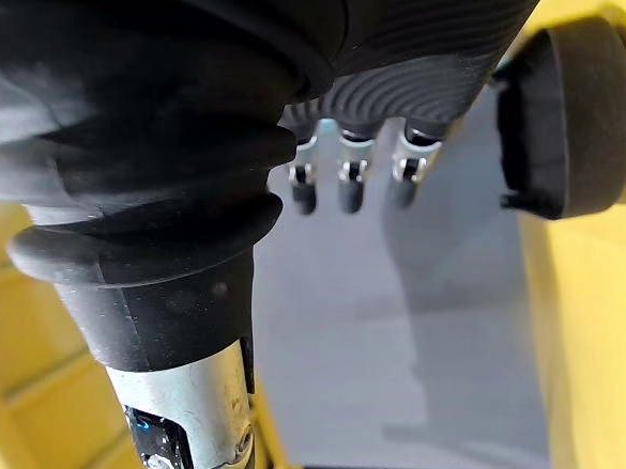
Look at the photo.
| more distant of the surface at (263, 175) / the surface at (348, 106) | The surface at (348, 106). |
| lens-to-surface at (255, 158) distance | 62mm. |
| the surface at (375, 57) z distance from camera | 73mm. |
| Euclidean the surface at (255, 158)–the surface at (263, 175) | 10mm. |
